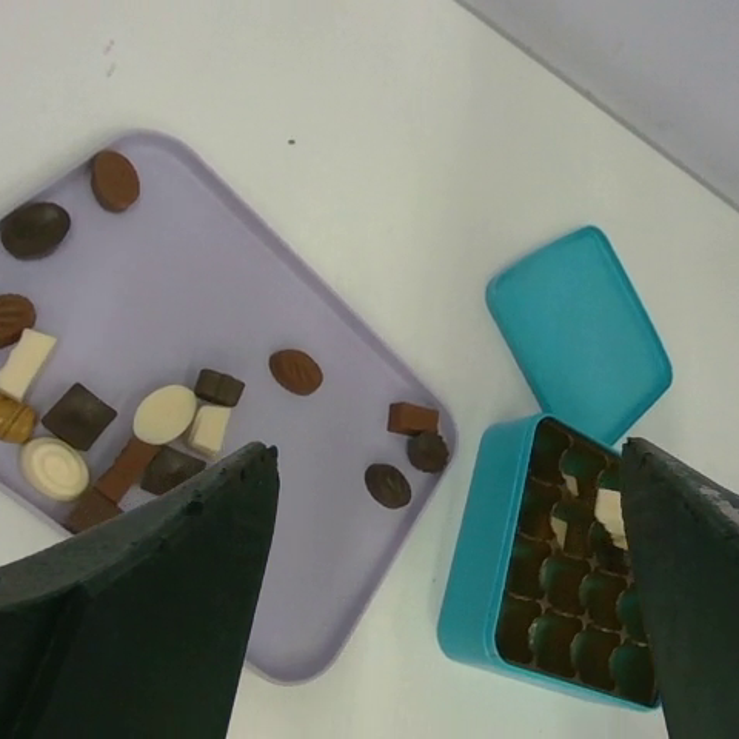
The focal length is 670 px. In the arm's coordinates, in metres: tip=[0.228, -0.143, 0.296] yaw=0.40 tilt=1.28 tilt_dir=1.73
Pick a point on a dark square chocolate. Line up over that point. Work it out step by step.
Dark square chocolate: at (79, 414)
Spot straight below the gripper: (139, 535)
Error right in the picture ~ -0.041 m
Error up in the picture ~ 0.057 m
Picture right, in the arm's axes = (cos(yaw), sin(yaw)) = (cos(0.40), sin(0.40)) = (0.921, 0.389)
Picture up, in the arm's axes = (-sin(yaw), cos(yaw)) = (-0.389, 0.921)
Move = error right * picture right + error up * picture up = -0.041 * (0.921, 0.389) + 0.057 * (-0.389, 0.921) = (-0.060, 0.037) m
New position = tip + move = (0.228, -0.143) + (-0.060, 0.037) = (0.168, -0.106) m
Length of the move = sqrt((-0.060)**2 + 0.037**2) = 0.070 m
Lined up already (within 0.02 m)? 0.070 >= 0.02, so no
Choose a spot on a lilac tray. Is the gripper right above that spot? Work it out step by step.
Lilac tray: at (174, 291)
Spot straight below the gripper: (139, 535)
Error right in the picture ~ 0.002 m
Error up in the picture ~ 0.145 m
Picture right, in the arm's axes = (cos(yaw), sin(yaw)) = (cos(0.40), sin(0.40)) = (0.921, 0.389)
Picture up, in the arm's axes = (-sin(yaw), cos(yaw)) = (-0.389, 0.921)
Move = error right * picture right + error up * picture up = 0.002 * (0.921, 0.389) + 0.145 * (-0.389, 0.921) = (-0.055, 0.134) m
New position = tip + move = (0.228, -0.143) + (-0.055, 0.134) = (0.173, -0.009) m
Length of the move = sqrt((-0.055)**2 + 0.134**2) = 0.145 m
Lined up (within 0.02 m)? 0.145 >= 0.02, so no
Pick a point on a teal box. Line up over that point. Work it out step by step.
Teal box: at (538, 624)
Spot straight below the gripper: (139, 535)
Error right in the picture ~ 0.253 m
Error up in the picture ~ -0.054 m
Picture right, in the arm's axes = (cos(yaw), sin(yaw)) = (cos(0.40), sin(0.40)) = (0.921, 0.389)
Picture up, in the arm's axes = (-sin(yaw), cos(yaw)) = (-0.389, 0.921)
Move = error right * picture right + error up * picture up = 0.253 * (0.921, 0.389) + (-0.054) * (-0.389, 0.921) = (0.254, 0.049) m
New position = tip + move = (0.228, -0.143) + (0.254, 0.049) = (0.482, -0.094) m
Length of the move = sqrt(0.254**2 + 0.049**2) = 0.259 m
Lined up already (within 0.02 m)? 0.259 >= 0.02, so no
